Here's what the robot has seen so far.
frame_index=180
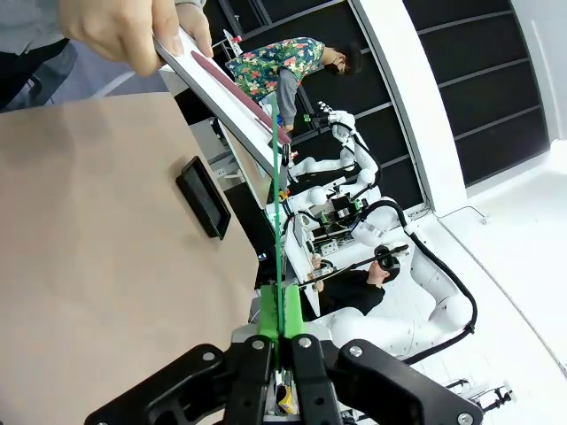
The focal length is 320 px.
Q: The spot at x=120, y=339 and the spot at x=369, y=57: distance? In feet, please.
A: Roughly 15.2 feet
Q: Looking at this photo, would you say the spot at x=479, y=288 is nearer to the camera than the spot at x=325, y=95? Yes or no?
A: Yes
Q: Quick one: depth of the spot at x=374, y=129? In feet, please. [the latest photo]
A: Roughly 14.6 feet
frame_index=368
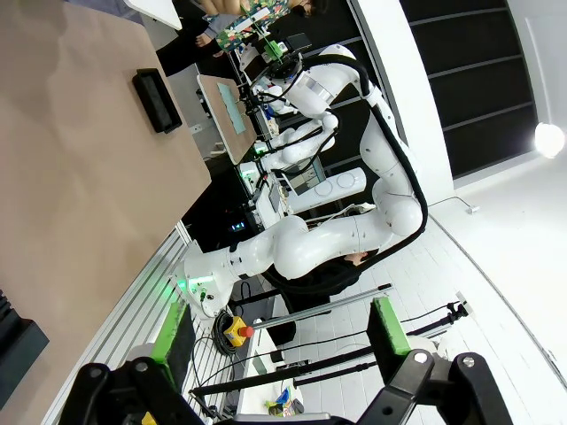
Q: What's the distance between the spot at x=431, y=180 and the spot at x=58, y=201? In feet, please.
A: Roughly 16.1 feet
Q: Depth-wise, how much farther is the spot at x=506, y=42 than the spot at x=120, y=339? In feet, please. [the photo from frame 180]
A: Roughly 11.1 feet
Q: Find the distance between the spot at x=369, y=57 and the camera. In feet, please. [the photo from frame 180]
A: Roughly 13.2 feet
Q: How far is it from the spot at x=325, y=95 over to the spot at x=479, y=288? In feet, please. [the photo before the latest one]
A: Roughly 10.6 feet
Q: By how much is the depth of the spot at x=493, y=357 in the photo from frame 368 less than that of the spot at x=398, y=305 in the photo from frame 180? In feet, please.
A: 5.0 feet
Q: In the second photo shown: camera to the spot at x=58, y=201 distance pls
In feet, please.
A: Roughly 1.3 feet
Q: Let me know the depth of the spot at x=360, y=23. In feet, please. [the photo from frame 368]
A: Roughly 12.8 feet
